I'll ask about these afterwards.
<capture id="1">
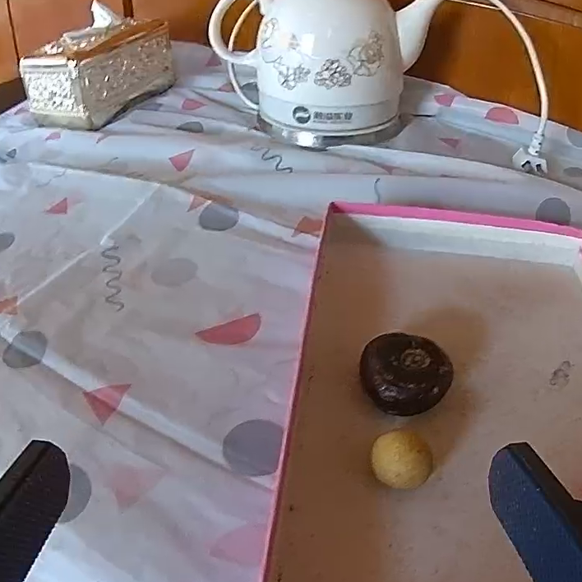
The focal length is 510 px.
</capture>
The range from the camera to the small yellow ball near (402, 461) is 19 centimeters.
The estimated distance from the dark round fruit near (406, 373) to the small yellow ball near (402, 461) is 5 centimeters.
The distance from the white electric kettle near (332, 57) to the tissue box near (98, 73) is 27 centimeters.
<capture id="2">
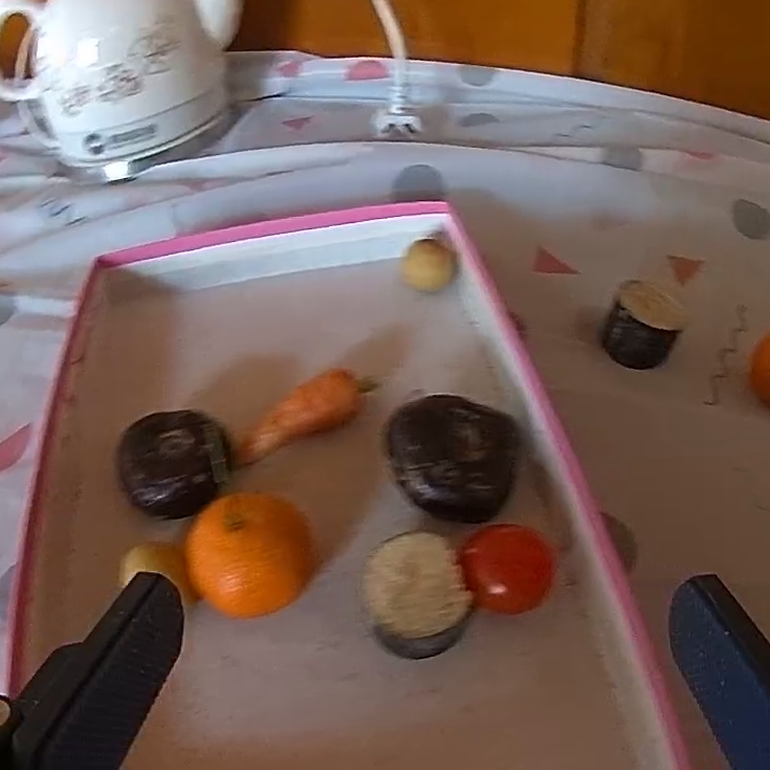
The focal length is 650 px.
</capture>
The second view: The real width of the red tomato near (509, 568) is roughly 3 centimeters.
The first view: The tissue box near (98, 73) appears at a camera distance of 51 centimeters.
